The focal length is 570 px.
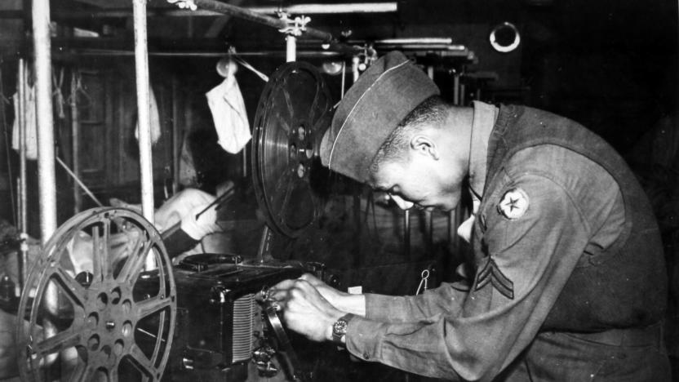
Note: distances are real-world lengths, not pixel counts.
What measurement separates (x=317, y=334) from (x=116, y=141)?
5557mm

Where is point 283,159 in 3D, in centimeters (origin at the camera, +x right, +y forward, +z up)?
(-25, 259, 14)

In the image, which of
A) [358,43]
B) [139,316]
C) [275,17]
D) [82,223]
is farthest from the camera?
[358,43]

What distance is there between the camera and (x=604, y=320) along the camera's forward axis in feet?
6.12

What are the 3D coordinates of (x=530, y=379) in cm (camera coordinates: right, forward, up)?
(72, 215, -71)

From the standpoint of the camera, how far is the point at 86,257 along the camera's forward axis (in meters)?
3.97

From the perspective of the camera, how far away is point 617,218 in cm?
176

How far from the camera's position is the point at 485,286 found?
66.7 inches

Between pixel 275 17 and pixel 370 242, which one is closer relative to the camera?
pixel 275 17

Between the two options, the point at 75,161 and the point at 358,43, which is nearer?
the point at 358,43

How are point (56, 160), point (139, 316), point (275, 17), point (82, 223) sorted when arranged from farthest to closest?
1. point (56, 160)
2. point (275, 17)
3. point (139, 316)
4. point (82, 223)

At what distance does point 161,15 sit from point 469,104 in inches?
81.0

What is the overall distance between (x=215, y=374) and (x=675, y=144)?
4.05 meters

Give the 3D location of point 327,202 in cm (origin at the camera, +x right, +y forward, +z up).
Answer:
(-7, 327, -6)

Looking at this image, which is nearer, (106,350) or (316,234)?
(106,350)

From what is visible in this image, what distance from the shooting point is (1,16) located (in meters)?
4.20

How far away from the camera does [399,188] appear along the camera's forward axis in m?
2.02

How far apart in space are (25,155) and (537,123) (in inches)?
156

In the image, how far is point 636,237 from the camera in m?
1.80

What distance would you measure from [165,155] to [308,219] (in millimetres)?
4900

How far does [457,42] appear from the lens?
1008 centimetres

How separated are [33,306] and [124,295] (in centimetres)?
41

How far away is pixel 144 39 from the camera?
202cm
